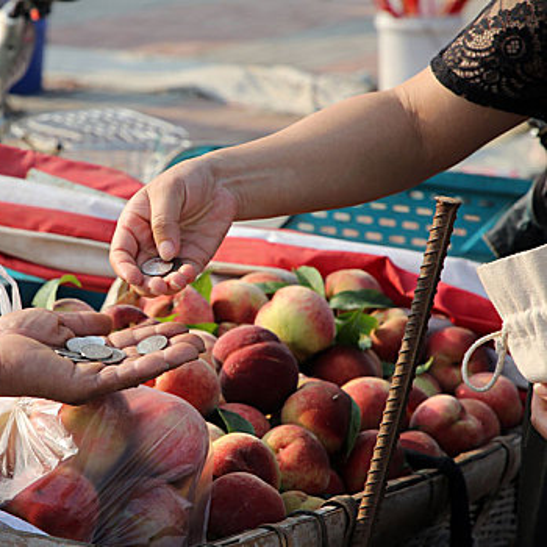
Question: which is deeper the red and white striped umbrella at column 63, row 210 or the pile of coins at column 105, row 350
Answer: The red and white striped umbrella is the farther one.

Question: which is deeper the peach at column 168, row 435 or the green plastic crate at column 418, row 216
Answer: The green plastic crate is the farther one.

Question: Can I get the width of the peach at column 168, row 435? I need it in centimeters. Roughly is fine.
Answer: About 8cm across.

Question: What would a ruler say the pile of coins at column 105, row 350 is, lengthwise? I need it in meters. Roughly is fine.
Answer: 0.10m end to end.

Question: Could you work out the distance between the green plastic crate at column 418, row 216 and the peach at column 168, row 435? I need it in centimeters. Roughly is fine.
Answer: I'd say 88cm.

